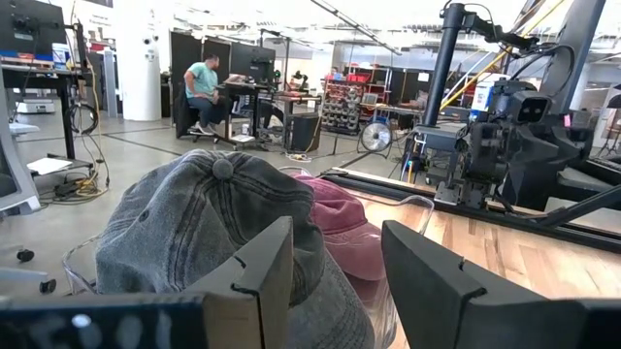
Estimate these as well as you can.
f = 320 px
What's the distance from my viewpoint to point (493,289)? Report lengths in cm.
6 centimetres
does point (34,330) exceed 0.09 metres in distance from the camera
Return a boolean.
false
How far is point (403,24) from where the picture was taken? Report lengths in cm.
427 centimetres
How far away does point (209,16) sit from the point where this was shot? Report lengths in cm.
456 centimetres
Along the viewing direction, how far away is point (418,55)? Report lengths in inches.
173 inches
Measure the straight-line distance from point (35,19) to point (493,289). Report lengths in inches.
105 inches
